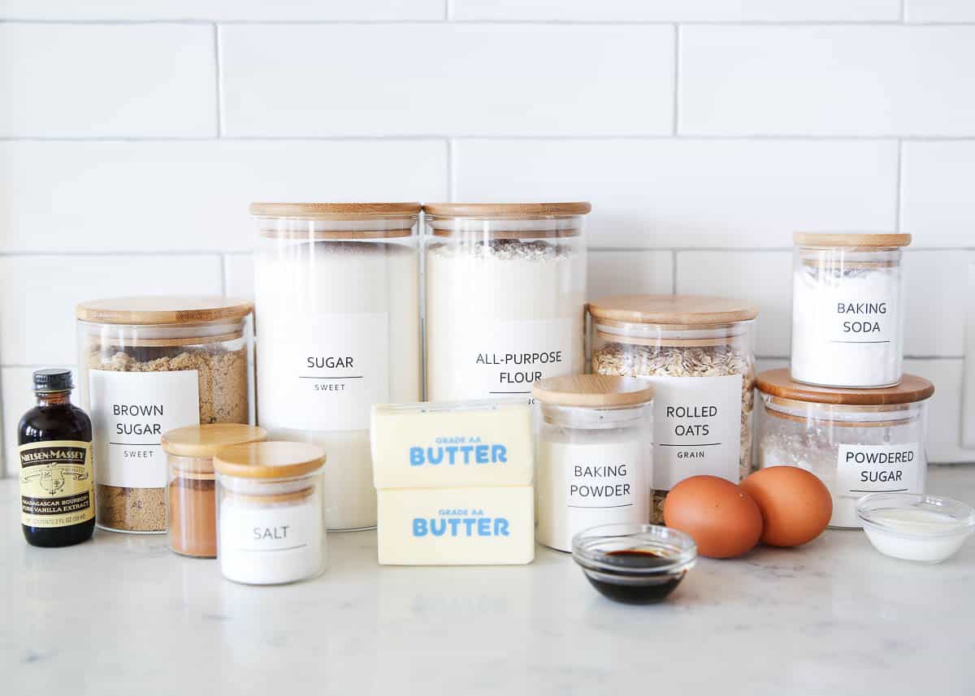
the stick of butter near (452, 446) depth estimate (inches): 31.8
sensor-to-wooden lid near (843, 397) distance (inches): 33.8
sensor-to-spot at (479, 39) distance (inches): 37.7
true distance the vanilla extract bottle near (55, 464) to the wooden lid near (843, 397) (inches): 17.8
